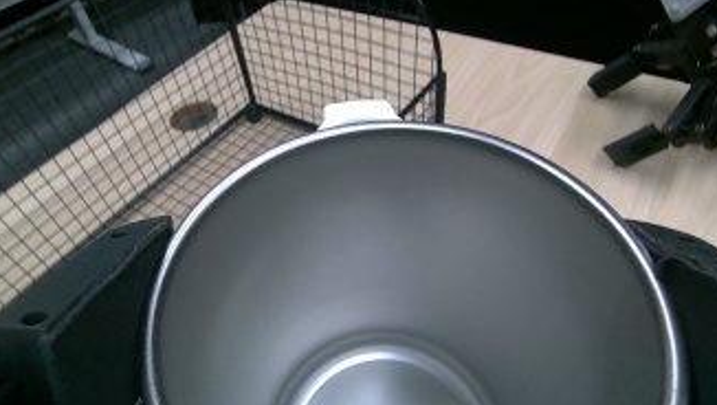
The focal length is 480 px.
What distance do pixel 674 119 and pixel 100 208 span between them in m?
0.457

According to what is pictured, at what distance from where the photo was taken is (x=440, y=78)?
326 mm

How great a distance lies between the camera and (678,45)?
1.281 feet

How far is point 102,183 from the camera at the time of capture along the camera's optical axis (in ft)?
1.392

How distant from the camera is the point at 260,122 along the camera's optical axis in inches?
18.39

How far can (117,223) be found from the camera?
386mm

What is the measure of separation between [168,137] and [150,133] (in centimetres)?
2.1

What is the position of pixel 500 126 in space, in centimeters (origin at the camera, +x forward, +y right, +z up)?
(43.8, 12.9, 6.9)

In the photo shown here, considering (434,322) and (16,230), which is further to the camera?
(16,230)

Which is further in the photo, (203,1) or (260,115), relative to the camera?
(203,1)

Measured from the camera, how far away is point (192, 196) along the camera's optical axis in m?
0.403

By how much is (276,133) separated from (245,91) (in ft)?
0.278

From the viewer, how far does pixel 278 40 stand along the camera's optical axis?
578 mm

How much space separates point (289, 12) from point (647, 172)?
46.6 centimetres

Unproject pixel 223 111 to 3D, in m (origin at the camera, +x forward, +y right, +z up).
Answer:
(0.486, -0.138, 0.093)

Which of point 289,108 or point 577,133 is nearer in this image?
point 577,133

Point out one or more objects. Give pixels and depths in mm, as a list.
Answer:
- steel cup (414, 315): 109 mm

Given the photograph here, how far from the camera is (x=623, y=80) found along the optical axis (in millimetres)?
437
